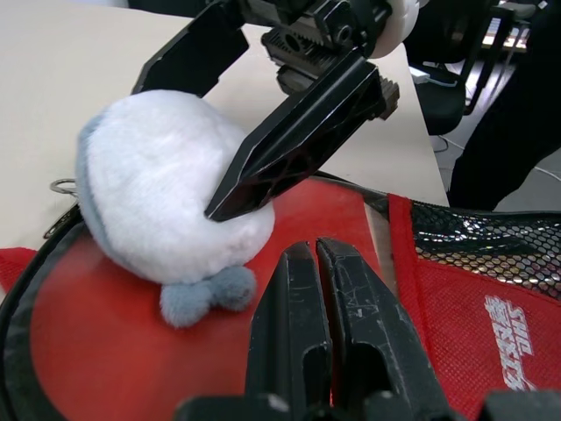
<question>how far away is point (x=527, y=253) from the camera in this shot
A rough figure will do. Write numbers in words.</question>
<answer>fifteen centimetres</answer>
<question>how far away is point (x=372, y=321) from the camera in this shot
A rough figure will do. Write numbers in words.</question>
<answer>six centimetres</answer>
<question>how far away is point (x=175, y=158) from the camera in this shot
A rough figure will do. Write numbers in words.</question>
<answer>twelve centimetres</answer>
